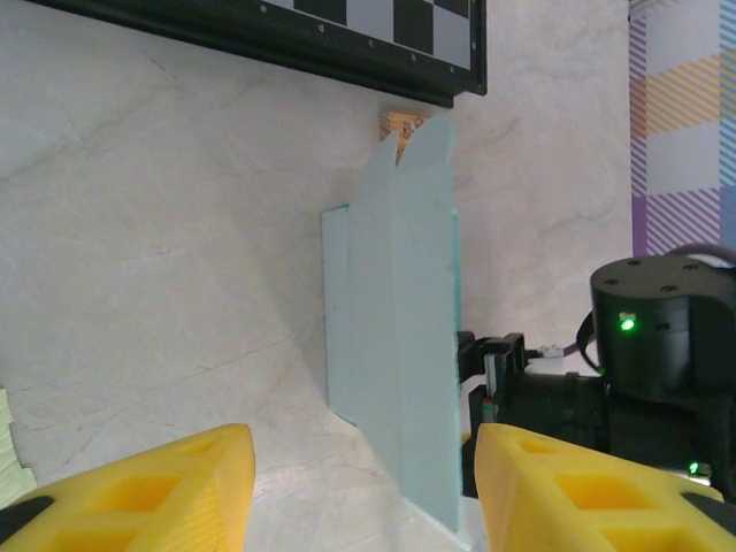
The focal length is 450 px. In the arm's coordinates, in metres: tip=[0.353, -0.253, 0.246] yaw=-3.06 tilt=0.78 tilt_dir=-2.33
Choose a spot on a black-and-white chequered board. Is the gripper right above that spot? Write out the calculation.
Black-and-white chequered board: pixel (432, 28)
Where the gripper would land: (146, 347)
Error right in the picture: about 0.191 m
Error up in the picture: about 0.235 m
Picture right, in the arm's axes = (cos(yaw), sin(yaw)) = (cos(-3.06), sin(-3.06)) = (-0.997, -0.082)
Picture up, in the arm's axes = (-sin(yaw), cos(yaw)) = (0.082, -0.997)
Move = error right * picture right + error up * picture up = 0.191 * (-0.997, -0.082) + 0.235 * (0.082, -0.997) = (-0.171, -0.250) m
New position = tip + move = (0.353, -0.253) + (-0.171, -0.250) = (0.182, -0.503) m
Distance to move = sqrt((-0.171)^2 + (-0.250)^2) = 0.303 m
Lined up (within 0.02 m)? 0.303 >= 0.02, so no
